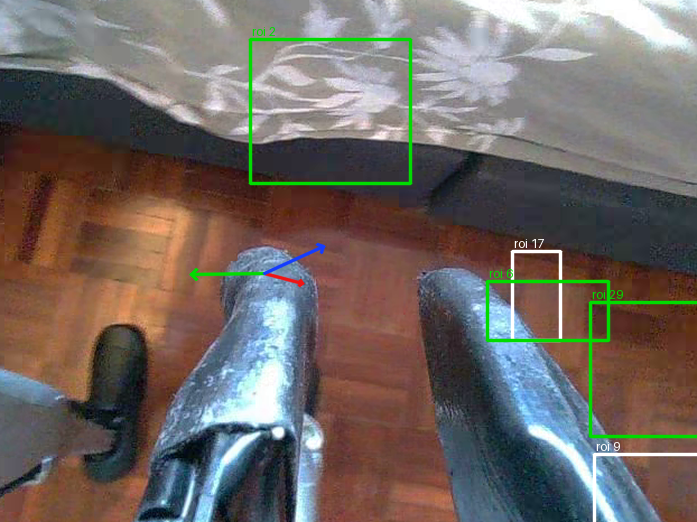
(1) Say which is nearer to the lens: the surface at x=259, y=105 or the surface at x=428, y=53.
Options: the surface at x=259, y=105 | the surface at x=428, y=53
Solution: the surface at x=428, y=53
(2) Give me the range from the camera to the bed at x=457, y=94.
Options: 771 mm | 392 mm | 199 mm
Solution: 392 mm
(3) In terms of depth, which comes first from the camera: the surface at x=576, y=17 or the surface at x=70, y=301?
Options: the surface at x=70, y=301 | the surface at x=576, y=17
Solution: the surface at x=576, y=17
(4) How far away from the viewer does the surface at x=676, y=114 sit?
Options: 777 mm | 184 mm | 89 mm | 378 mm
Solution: 378 mm
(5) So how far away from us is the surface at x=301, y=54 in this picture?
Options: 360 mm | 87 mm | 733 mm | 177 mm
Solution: 360 mm
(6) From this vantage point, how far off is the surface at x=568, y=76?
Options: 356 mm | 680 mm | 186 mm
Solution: 356 mm
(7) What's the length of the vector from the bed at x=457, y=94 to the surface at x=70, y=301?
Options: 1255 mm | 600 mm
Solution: 600 mm
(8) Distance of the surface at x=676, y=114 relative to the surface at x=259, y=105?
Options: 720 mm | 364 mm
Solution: 364 mm
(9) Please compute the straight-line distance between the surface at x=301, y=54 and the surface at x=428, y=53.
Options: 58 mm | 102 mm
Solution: 102 mm
